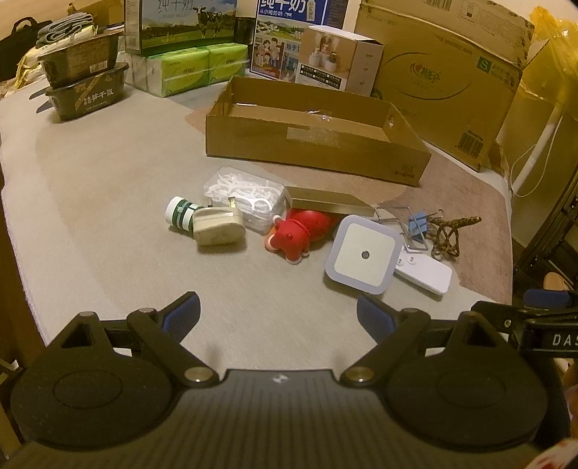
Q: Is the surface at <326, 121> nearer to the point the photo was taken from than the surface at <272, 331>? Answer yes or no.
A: No
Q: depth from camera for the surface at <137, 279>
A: Depth: 22.4 cm.
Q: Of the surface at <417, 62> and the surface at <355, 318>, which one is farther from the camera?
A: The more distant is the surface at <417, 62>.
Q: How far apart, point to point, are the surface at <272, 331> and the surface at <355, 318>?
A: roughly 7.7 cm
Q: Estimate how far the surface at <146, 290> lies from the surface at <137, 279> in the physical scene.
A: That's roughly 1.5 cm.
